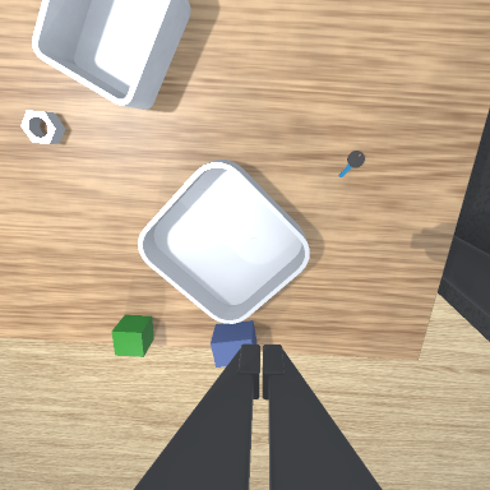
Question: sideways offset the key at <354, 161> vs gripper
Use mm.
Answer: right: 121 mm

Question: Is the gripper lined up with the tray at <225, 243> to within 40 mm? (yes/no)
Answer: no

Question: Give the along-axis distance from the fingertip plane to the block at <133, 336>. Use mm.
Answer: about 285 mm

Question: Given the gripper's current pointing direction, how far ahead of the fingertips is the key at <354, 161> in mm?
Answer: about 322 mm

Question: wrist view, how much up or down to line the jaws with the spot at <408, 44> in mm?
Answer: up: 186 mm

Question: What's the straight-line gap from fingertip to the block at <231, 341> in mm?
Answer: about 350 mm

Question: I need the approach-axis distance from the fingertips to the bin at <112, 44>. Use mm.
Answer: about 325 mm

